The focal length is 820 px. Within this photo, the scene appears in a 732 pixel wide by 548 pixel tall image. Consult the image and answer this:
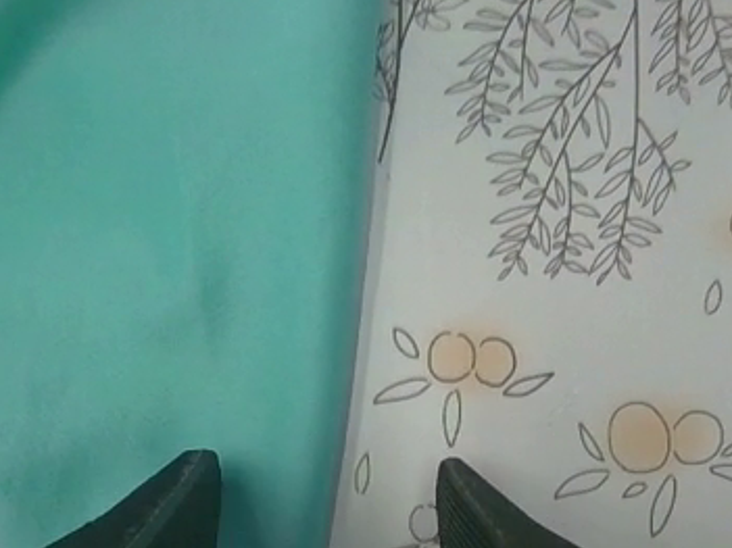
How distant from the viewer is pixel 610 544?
14.4 centimetres

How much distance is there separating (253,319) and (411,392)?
34mm

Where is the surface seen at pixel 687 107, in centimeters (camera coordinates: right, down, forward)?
(5.8, -3.0, 15.5)

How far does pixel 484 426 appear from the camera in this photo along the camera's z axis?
0.15 metres

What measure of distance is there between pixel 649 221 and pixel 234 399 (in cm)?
8.4

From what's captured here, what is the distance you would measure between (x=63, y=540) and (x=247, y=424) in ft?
0.20

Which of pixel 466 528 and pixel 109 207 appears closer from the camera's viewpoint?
pixel 466 528

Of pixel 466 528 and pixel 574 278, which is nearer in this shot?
pixel 466 528

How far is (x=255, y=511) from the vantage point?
0.497ft

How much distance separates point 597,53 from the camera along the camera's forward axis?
15.9cm

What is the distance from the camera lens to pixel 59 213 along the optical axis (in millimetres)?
165

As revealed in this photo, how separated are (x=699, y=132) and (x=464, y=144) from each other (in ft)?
0.14

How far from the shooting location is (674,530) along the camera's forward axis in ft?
0.47

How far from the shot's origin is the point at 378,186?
0.530 feet

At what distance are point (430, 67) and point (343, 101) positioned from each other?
18 millimetres

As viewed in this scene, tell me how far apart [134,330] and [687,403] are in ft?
0.34

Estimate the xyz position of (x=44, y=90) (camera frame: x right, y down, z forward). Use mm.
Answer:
(-66, -37, 169)

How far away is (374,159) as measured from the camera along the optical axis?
0.16 metres

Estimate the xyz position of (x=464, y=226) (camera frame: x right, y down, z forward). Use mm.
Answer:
(18, -9, 158)

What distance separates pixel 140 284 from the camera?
0.525 ft
